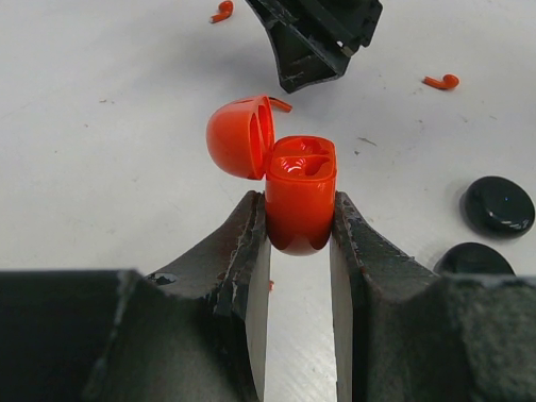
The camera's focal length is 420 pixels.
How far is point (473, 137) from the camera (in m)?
0.36
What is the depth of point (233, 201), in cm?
29.2
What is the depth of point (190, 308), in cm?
4.5
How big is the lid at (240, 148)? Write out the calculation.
Actual size ≈ 2.4 cm
Edge pixels: (240, 100), (240, 177)
Size in the image = 177 - 100 = 77 px
